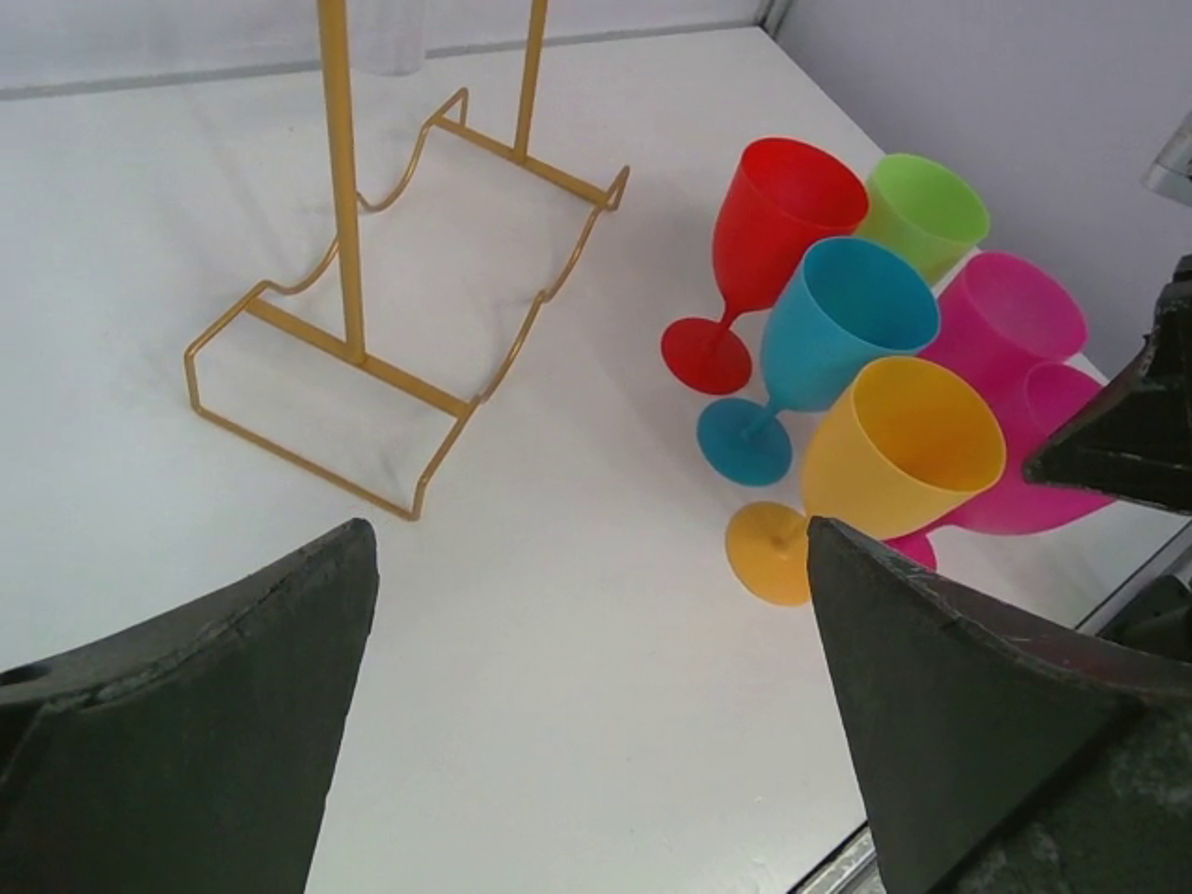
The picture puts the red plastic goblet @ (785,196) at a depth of 0.47 meters.
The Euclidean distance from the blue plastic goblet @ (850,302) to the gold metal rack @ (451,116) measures 0.40 meters.
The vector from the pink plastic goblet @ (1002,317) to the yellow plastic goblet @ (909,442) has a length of 0.13 meters.
